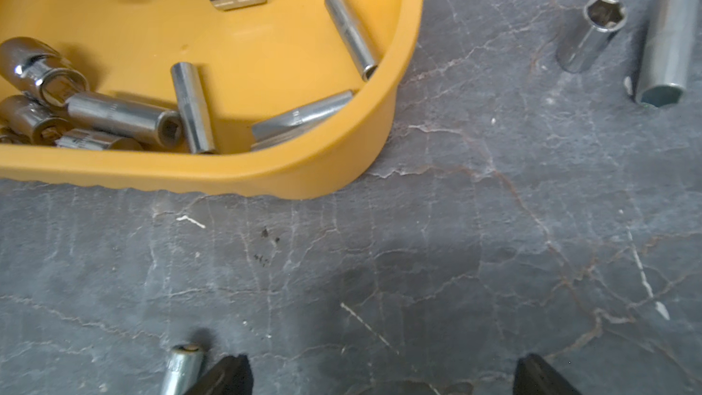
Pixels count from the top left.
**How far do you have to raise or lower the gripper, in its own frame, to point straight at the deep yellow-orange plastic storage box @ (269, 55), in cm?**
Up: 7 centimeters

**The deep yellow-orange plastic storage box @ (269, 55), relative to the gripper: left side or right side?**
Left

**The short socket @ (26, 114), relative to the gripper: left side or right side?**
Left

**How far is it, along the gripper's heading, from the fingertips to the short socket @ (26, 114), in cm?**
Roughly 8 centimeters

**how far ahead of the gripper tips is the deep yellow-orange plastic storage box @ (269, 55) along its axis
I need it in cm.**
Roughly 11 centimeters

